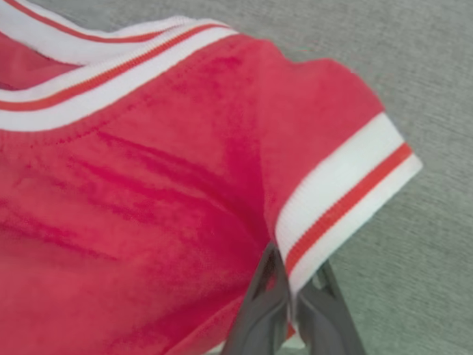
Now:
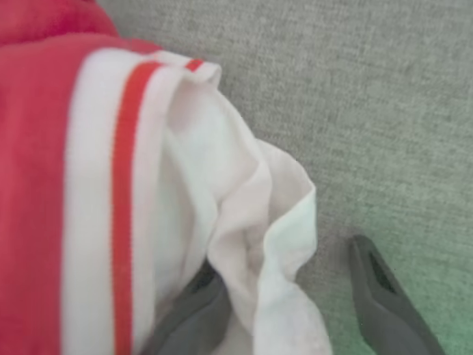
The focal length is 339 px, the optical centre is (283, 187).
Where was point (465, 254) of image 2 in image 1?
out of view
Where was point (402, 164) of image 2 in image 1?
[467, 205]
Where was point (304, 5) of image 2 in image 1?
[408, 79]
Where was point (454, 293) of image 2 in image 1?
out of view
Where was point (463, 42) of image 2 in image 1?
out of view
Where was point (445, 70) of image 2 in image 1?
out of view
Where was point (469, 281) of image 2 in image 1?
out of view
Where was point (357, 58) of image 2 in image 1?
[443, 124]
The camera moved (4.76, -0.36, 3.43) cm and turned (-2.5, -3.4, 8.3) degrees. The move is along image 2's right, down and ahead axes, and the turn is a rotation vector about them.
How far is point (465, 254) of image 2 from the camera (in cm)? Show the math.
Match in image 1: out of view, so can't triangulate
Depth: about 9.3 cm
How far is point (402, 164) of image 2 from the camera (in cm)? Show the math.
Match in image 1: (467, 205)
Lens distortion: small
Without the rotation = (467, 205) rotated by (2.5, 3.4, -8.3) degrees = (494, 161)
Parallax in x = 494 - 402 = 92 px
Pixels from centre = 494 - 283 = 211 px
Depth = (focal length * move right - pixels from centre * move ahead) / parallax = (339 * 4.76 - 211 * 3.43) / 92 = (1613.64 - 723.73) / 92 = 889.91 / 92 = 9.7 cm
